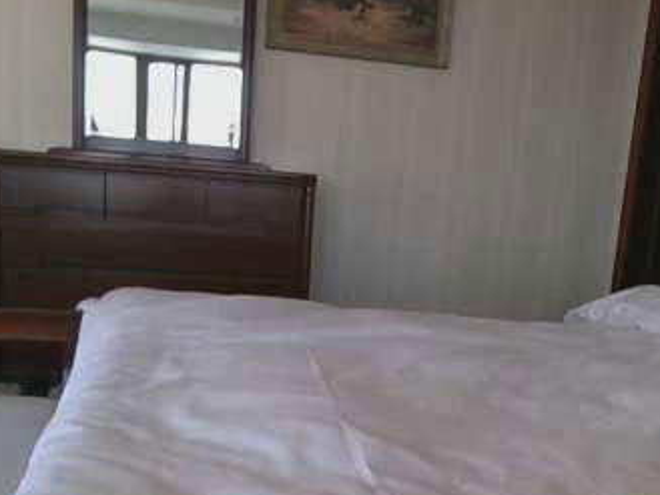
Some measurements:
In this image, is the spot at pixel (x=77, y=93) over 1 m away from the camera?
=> yes
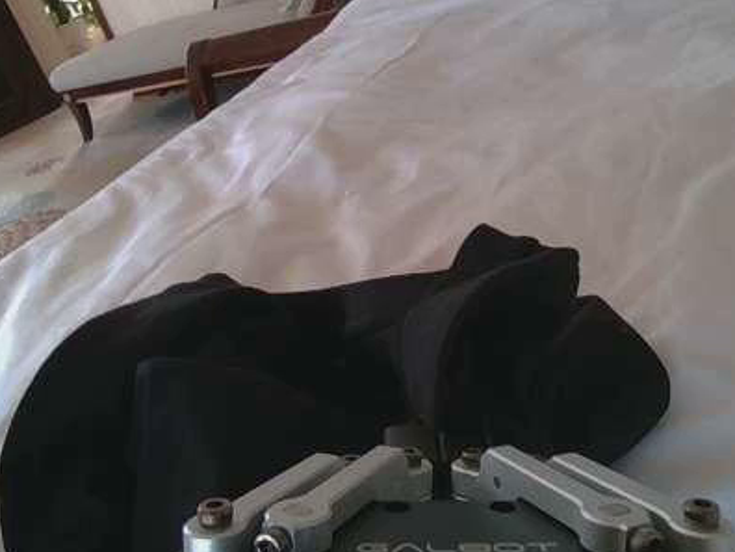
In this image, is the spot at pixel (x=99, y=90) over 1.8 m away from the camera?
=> yes
